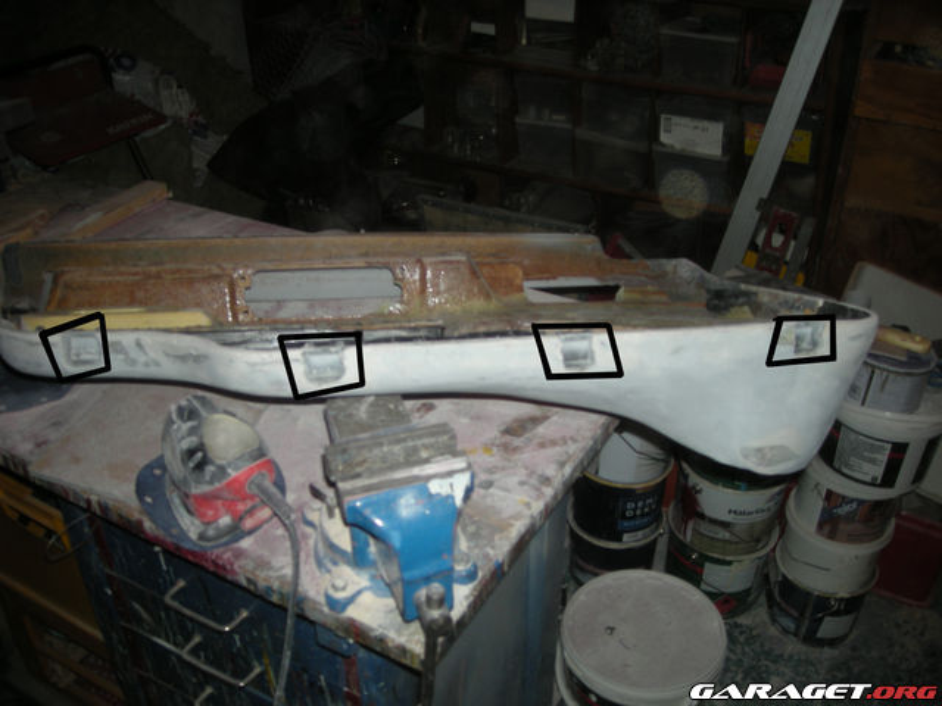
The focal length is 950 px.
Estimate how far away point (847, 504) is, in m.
1.748
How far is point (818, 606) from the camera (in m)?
1.901
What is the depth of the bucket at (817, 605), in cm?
197.0
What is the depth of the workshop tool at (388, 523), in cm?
93.1
